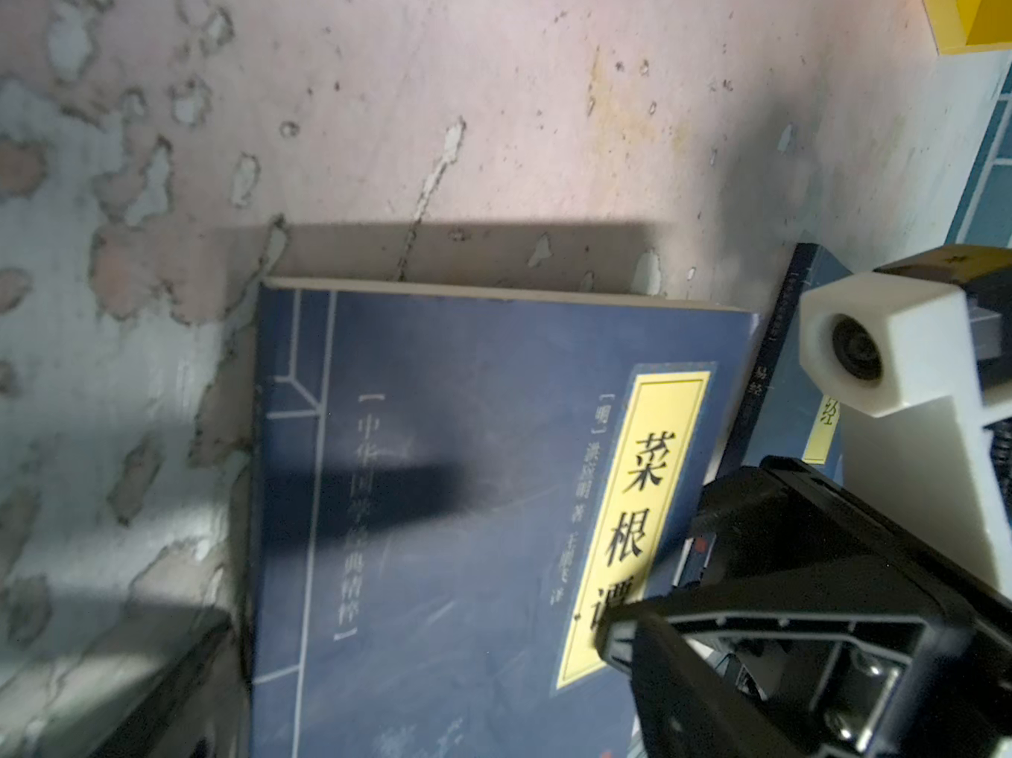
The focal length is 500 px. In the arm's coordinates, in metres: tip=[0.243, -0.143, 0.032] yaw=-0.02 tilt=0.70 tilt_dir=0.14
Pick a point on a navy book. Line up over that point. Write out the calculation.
Navy book: at (569, 393)
Going straight down, the gripper lands at: (420, 633)
Gap right in the picture ≈ 0.035 m
Gap up in the picture ≈ 0.038 m
Picture right, in the arm's axes = (cos(yaw), sin(yaw)) = (cos(-0.02), sin(-0.02)) = (1.000, -0.020)
Picture up, in the arm's axes = (-sin(yaw), cos(yaw)) = (0.020, 1.000)
Move = gap right × picture right + gap up × picture up = 0.035 × (1.000, -0.020) + 0.038 × (0.020, 1.000) = (0.036, 0.037) m
Target = tip + move = (0.243, -0.143) + (0.036, 0.037) = (0.279, -0.106) m
Length of the move = √(0.036² + 0.037²) = 0.052 m
Lined up before moving (within 0.02 m)? 0.052 ≥ 0.02, so no
